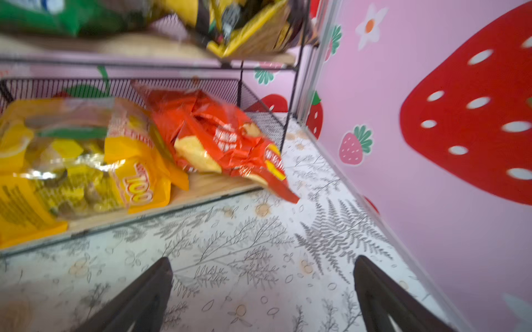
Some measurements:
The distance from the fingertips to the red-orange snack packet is 4.5 inches.
